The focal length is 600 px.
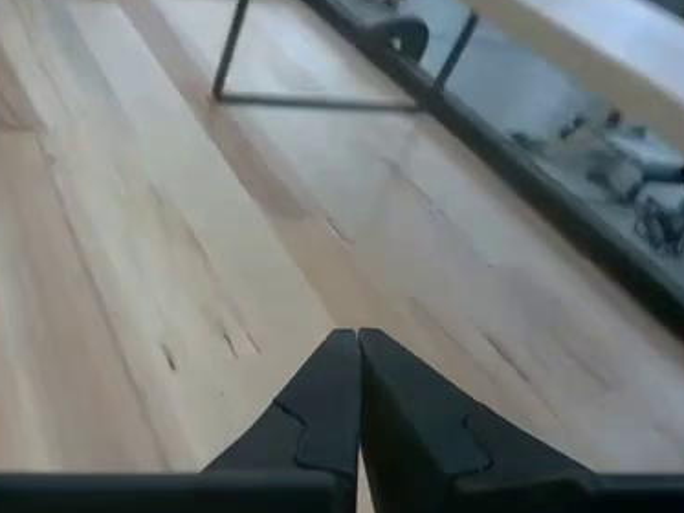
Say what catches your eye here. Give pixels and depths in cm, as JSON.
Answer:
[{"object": "black shelf leg", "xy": [233, 35], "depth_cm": 36.9}]

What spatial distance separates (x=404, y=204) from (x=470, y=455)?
326mm

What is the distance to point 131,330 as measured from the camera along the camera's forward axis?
22.7cm

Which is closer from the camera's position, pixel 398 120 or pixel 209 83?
pixel 209 83

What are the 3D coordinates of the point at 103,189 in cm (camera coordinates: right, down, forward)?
(-11.7, -3.3, 28.3)

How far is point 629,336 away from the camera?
36.3 cm

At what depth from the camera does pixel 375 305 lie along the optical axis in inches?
11.63

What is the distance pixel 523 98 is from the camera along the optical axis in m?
3.519

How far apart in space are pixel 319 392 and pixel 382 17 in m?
0.562

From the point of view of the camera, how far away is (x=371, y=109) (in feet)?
1.576

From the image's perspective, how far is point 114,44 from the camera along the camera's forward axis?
40.4 centimetres

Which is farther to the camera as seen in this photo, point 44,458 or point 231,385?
point 231,385

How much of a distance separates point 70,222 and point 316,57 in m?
0.329

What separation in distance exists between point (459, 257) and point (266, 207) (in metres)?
0.119

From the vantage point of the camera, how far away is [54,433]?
18.5 centimetres

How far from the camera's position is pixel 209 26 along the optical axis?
49.4 cm

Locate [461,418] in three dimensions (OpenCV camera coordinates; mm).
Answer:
(14, 19, 72)
